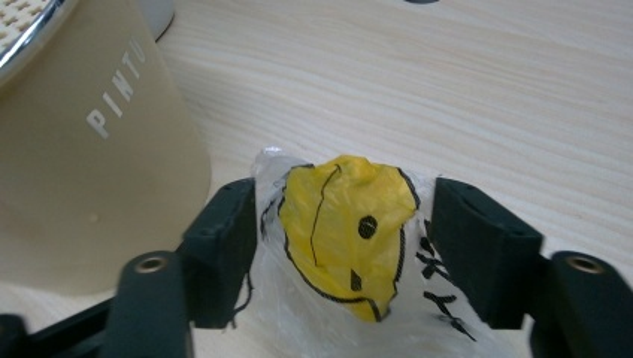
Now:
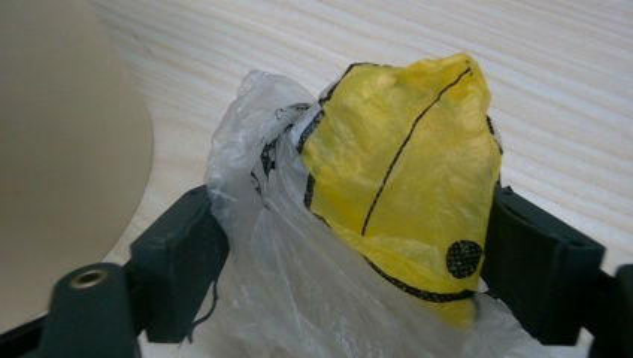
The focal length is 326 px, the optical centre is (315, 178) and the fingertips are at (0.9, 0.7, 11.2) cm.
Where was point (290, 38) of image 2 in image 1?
[298, 101]
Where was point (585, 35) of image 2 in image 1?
[509, 88]
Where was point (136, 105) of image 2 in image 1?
[202, 149]
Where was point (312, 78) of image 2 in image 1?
[313, 127]
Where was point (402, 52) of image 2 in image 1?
[374, 108]
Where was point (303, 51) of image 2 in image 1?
[307, 110]
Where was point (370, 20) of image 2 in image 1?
[353, 86]
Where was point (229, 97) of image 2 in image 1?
[258, 144]
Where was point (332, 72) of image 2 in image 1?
[325, 123]
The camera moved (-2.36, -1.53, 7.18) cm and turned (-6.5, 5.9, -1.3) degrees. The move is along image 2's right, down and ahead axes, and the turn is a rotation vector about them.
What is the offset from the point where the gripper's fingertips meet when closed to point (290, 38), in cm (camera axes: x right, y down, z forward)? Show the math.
Same point in image 1: (298, 101)
Lens distortion: small
Corrected for the turn = (298, 101) rotated by (6.5, -5.9, 1.3) degrees = (265, 59)
Parallax in x = 265 − 290 = -25 px
Pixels from centre = 265 − 315 = -50 px
Depth = (focal length × move right − pixels from centre × move ahead) / parallax = (326 × (-2.36) − (-50) × 7.18) / (-25) = (-769.36 − (-359)) / (-25) = -410.36 / (-25) = 16.4 cm
Right of the camera = (x − centre x) × depth / focal length = (290 − 315) × 16.4 / 326 = -1.3 cm
Down from the camera = (y − centre y) × depth / focal length = (38 − 178) × 16.4 / 326 = -7.0 cm
Offset = (right, down, depth) − fingertips = (-1.3, -7.0, 16.4) − (0.9, 0.7, 11.2) = (-2.2, -7.7, 5.2) cm
If I closed now, would that point be between the fingertips? no
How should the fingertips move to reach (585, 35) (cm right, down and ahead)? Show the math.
Same point in image 1: (509, 88)
Lens distortion: small
Corrected for the turn = (509, 88) rotated by (6.5, -5.9, 1.3) degrees = (474, 57)
Parallax in x = 474 − 585 = -111 px
Pixels from centre = 474 − 315 = 159 px
Depth = (focal length × move right − pixels from centre × move ahead) / parallax = (326 × (-2.36) − 159 × 7.18) / (-111) = (-769.36 − 1141.62) / (-111) = -1910.98 / (-111) = 17.2 cm
Right of the camera ≈ 14.4 cm
Down from the camera ≈ -7.7 cm
Offset = (right, down, depth) − fingertips = (14.4, -7.7, 17.2) − (0.9, 0.7, 11.2) = (13.5, -8.4, 6.0) cm
If I closed now, would that point be between the fingertips? no
